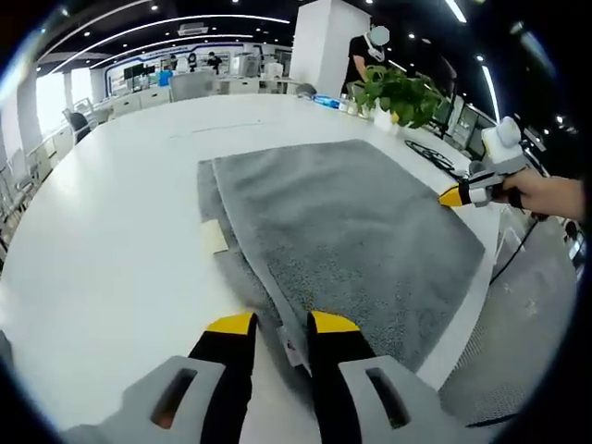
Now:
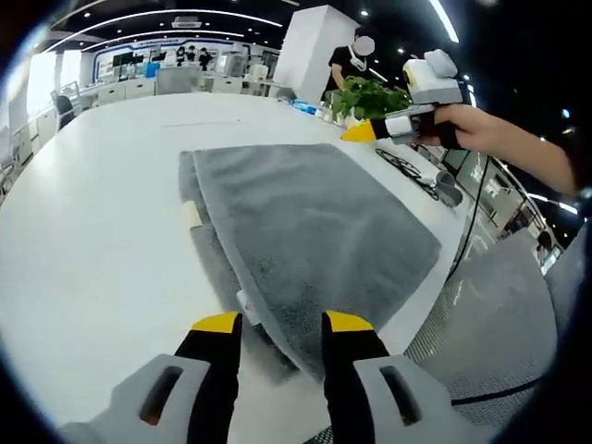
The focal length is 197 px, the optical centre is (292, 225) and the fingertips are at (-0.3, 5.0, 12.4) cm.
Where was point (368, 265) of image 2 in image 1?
[417, 278]
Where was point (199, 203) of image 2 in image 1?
[223, 222]
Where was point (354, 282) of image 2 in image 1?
[402, 298]
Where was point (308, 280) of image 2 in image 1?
[354, 303]
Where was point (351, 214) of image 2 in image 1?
[394, 217]
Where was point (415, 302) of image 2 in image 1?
[462, 316]
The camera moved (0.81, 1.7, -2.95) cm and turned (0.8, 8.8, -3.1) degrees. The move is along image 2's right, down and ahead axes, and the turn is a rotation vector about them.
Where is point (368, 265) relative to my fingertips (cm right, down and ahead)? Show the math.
Match in image 1: (417, 278)
Lens distortion: too large to triangulate
Depth by eye ~ 20.9 cm
Right of the camera ~ 8.7 cm
Down from the camera ~ 4.5 cm
Offset = (right, down, depth) - fingertips = (8.7, 4.5, 20.9) - (-0.3, 5.0, 12.4) = (9.0, -0.5, 8.5) cm
Between the fingers? no
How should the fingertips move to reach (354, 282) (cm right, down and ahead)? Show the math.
Match in image 1: (402, 298)
Lens distortion: too large to triangulate
Depth by eye ~ 18.6 cm
Right of the camera ~ 6.3 cm
Down from the camera ~ 5.7 cm
Offset = (right, down, depth) - fingertips = (6.3, 5.7, 18.6) - (-0.3, 5.0, 12.4) = (6.6, 0.7, 6.2) cm
Between the fingers? no
